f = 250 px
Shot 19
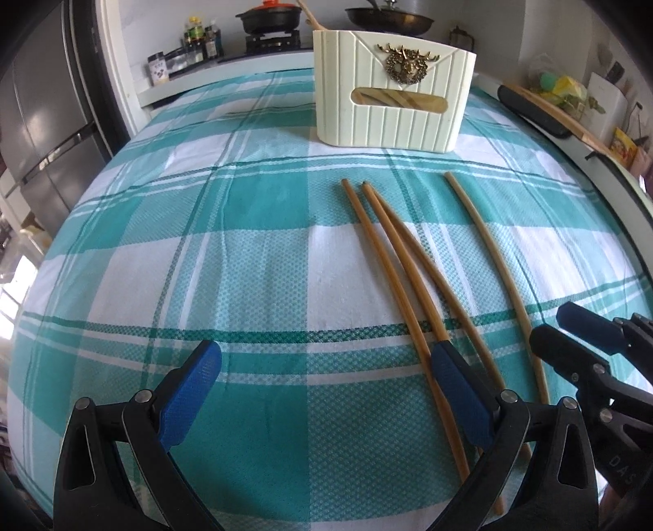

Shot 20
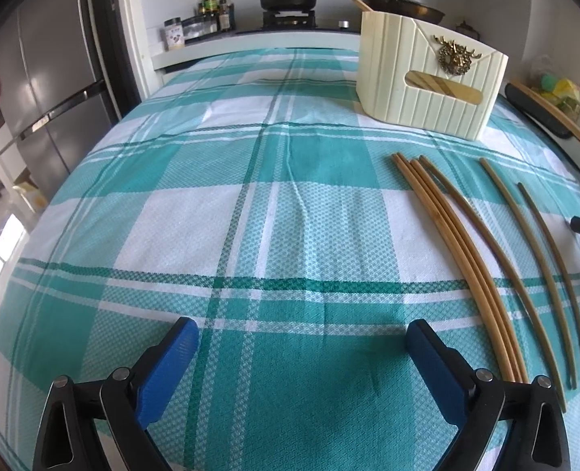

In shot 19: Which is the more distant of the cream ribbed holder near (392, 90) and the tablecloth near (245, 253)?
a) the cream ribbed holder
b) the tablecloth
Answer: a
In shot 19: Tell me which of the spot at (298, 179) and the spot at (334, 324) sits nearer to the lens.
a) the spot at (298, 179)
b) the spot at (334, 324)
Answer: b
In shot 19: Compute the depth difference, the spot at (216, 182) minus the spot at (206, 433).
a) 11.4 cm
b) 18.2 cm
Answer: a
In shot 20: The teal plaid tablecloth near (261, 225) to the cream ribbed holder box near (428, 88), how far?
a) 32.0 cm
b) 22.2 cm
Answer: b
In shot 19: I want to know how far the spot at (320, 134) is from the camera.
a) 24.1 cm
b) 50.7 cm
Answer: a
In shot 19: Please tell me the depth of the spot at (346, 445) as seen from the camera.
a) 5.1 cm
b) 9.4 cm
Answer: b
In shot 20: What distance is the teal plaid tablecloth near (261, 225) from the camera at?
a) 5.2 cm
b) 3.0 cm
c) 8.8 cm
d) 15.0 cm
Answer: d
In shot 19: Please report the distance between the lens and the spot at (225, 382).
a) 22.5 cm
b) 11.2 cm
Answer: b
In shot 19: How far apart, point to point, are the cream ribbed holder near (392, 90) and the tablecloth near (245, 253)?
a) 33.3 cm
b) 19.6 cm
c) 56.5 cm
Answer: b
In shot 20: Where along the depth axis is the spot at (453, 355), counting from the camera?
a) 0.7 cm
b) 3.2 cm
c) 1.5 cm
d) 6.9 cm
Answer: d
